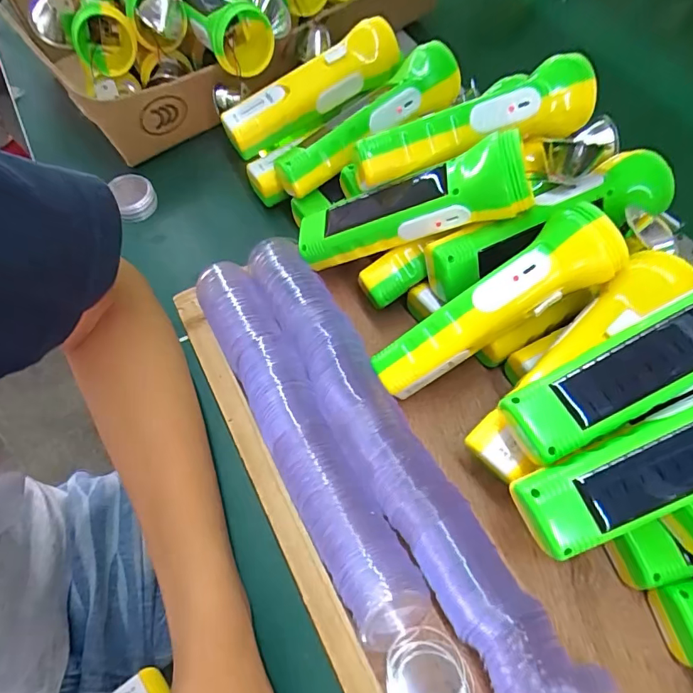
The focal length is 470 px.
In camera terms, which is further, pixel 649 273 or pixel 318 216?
pixel 318 216

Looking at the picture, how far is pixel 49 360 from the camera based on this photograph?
1081 millimetres

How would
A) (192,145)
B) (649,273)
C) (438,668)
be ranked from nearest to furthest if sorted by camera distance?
(438,668) → (649,273) → (192,145)

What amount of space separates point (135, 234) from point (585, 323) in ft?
1.232

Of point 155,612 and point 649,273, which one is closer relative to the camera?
point 649,273

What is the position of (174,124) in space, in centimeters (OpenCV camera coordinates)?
(-16.5, -21.0, 44.6)

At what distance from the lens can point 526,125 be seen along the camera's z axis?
34.8 centimetres

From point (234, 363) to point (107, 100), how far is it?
0.270 meters

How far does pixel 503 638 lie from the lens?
0.248m

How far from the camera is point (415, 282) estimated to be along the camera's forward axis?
1.166 ft

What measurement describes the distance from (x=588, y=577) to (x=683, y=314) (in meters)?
0.165

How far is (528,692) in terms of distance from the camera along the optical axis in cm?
24.1

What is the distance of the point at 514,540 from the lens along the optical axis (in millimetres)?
305

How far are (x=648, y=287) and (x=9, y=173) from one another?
34.8 centimetres

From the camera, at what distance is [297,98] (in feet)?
1.387

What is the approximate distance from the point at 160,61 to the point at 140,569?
47.3 centimetres

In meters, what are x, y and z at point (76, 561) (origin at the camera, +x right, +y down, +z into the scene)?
(-0.239, 0.190, 0.385)

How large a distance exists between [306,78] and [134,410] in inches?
12.67

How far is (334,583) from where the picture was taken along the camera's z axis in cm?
27.1

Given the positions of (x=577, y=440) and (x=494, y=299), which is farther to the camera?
(x=494, y=299)

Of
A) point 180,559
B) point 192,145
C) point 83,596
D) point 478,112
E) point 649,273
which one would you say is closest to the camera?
point 180,559

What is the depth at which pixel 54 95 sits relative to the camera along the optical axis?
0.539m

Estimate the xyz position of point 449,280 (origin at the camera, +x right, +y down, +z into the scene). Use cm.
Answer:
(6.9, -4.4, 33.2)
